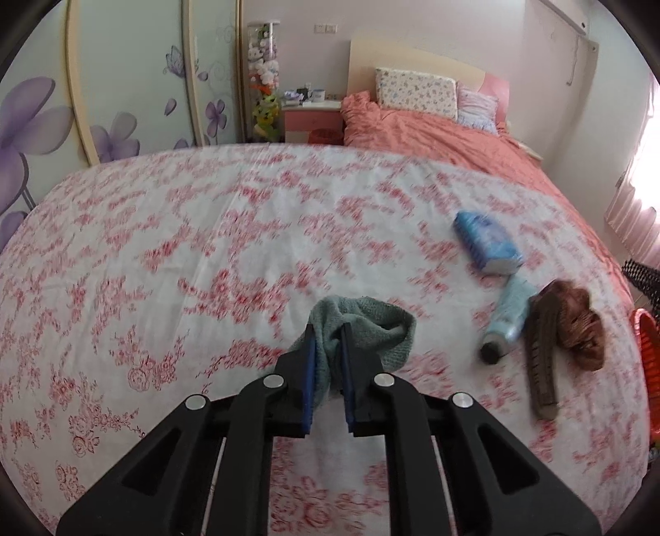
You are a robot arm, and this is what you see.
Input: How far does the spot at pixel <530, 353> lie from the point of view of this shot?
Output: 5.8 inches
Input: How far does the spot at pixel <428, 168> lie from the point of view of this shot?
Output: 13.3 inches
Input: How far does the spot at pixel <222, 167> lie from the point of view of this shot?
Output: 12.0 inches
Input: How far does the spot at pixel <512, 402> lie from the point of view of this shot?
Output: 5.0 inches
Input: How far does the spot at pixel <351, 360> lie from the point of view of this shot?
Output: 3.6 inches
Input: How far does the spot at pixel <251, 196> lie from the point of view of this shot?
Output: 10.1 inches
